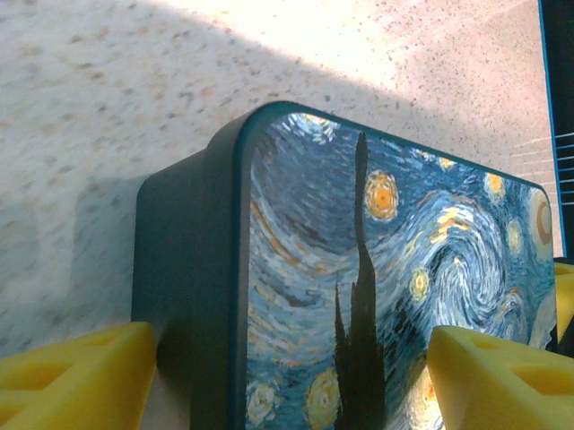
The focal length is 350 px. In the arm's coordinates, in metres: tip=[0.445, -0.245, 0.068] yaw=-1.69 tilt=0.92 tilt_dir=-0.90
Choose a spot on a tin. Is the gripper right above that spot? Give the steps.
Tin: at (359, 270)
Where the gripper would land: (291, 342)
Error right in the image ≈ -0.001 m
Error up in the image ≈ 0.020 m
Image right, in the arm's axes = (cos(yaw), sin(yaw)) = (cos(-1.69), sin(-1.69)) = (-0.119, -0.993)
Image up, in the arm's axes = (-sin(yaw), cos(yaw)) = (0.993, -0.119)
Move = error right × image right + error up × image up = -0.001 × (-0.119, -0.993) + 0.020 × (0.993, -0.119) = (0.020, -0.001) m
Goal = tip + move = (0.445, -0.245) + (0.020, -0.001) = (0.465, -0.246) m
Distance to move = √(0.020² + (-0.001)²) = 0.02002 m
Lined up (within 0.02 m)? 0.02002 ≥ 0.02, so no
